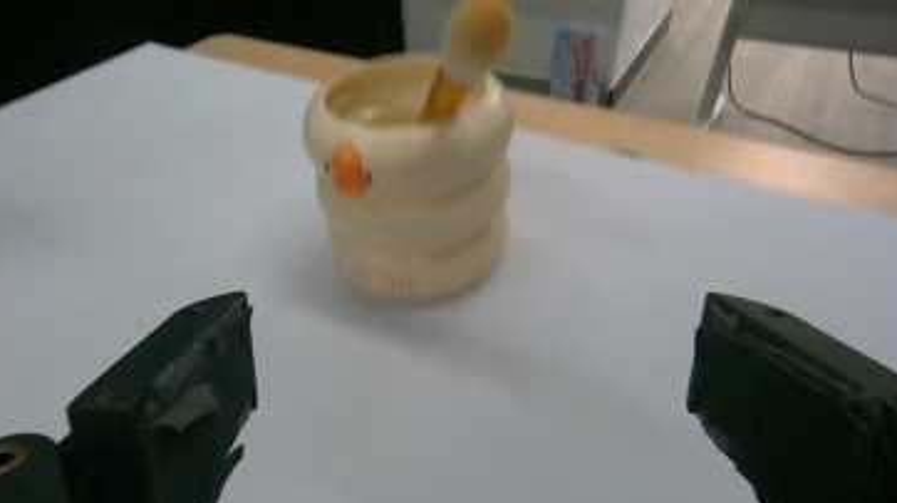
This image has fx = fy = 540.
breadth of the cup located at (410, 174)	92 mm
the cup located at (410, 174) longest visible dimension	129 mm
